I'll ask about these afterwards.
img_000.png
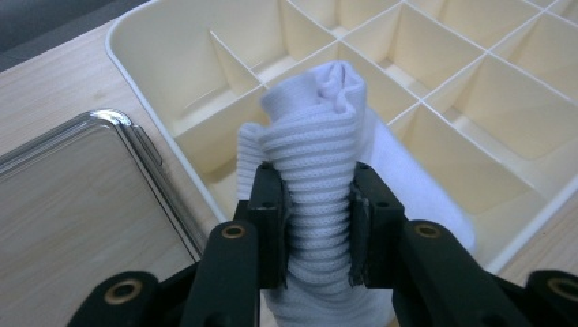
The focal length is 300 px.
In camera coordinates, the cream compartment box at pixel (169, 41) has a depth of 17.6 centimetres.
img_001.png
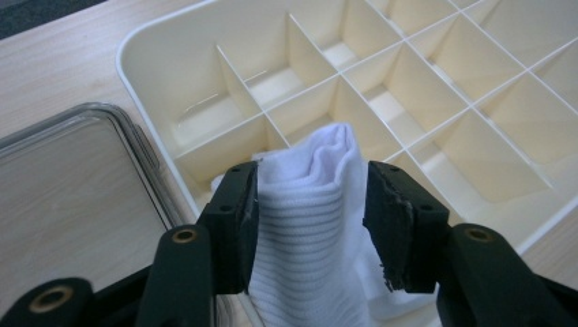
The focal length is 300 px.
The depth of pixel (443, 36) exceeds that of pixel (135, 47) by 7.4 centimetres.
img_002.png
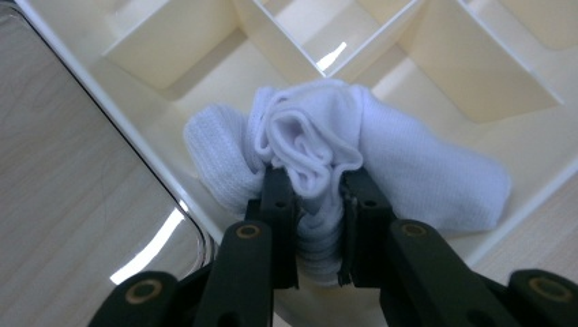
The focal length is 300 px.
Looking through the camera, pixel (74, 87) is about 16.2 centimetres away.
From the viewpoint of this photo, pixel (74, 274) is 15.7 centimetres away.
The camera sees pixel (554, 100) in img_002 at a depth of 10.8 centimetres.
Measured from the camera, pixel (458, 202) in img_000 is 17.4 centimetres away.
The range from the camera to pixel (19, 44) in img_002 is 16.3 centimetres.
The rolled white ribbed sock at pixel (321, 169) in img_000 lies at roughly 8.4 centimetres from the camera.
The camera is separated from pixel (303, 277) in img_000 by 8.4 centimetres.
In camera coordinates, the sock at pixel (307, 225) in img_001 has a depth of 10.9 centimetres.
